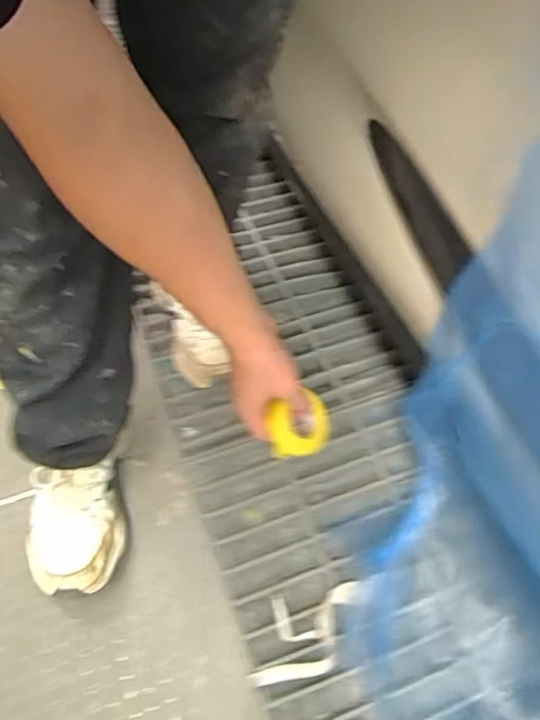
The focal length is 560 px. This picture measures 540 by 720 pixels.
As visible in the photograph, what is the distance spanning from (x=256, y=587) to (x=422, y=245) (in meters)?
0.46

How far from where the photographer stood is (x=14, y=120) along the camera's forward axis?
0.33m

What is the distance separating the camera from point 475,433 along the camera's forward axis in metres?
0.55

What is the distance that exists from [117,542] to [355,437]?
1.143ft

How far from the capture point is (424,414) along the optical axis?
66.6 centimetres

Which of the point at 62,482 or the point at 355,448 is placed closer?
the point at 62,482

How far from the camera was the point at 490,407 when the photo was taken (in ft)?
1.65

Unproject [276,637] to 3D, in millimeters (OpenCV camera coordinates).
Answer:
(8, 333, 674)

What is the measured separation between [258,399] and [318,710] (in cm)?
38.2

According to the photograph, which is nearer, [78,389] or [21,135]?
[21,135]

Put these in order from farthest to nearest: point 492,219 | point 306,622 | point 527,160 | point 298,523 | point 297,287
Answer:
point 297,287 → point 298,523 → point 306,622 → point 492,219 → point 527,160

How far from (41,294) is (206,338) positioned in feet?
1.02

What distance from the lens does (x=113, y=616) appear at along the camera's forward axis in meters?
0.68

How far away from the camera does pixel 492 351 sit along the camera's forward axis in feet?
1.54

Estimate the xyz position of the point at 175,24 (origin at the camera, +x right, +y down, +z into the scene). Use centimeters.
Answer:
(-8.8, -31.1, 52.1)

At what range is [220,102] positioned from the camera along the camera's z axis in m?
0.63

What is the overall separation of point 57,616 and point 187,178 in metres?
0.54

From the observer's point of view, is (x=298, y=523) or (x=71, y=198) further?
(x=298, y=523)

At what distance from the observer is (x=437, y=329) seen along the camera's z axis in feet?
1.80

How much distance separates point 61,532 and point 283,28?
612mm

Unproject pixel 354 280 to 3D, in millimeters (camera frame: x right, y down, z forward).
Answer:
(154, -144, 1023)

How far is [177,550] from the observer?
0.71 meters

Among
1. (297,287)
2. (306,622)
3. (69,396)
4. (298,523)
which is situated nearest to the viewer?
(69,396)
